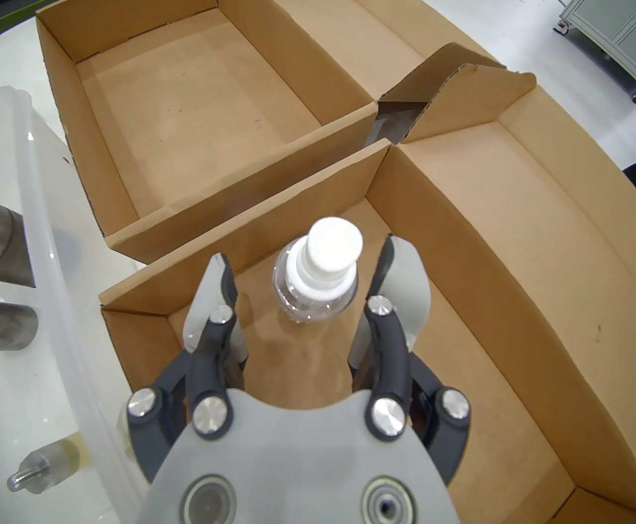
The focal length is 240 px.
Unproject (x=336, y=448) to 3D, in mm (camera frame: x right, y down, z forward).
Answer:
(6, 44, 51)

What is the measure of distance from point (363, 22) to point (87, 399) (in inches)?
17.35

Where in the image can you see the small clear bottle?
[318,284]

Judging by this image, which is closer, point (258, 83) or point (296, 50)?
point (296, 50)

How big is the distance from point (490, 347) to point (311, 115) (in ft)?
0.895

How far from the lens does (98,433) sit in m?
0.084

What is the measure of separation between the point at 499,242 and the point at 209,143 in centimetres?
26.1

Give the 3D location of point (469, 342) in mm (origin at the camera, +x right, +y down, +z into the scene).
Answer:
(133, 75, 189)

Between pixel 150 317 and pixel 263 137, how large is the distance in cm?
19.0

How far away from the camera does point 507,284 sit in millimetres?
144

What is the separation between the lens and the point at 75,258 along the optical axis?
0.200 meters

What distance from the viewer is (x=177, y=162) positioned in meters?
0.226

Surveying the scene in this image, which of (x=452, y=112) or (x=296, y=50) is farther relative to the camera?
(x=296, y=50)

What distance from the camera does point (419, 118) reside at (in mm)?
150

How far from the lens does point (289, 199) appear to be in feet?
0.488

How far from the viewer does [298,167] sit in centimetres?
17.8

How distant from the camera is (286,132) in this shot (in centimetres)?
24.1
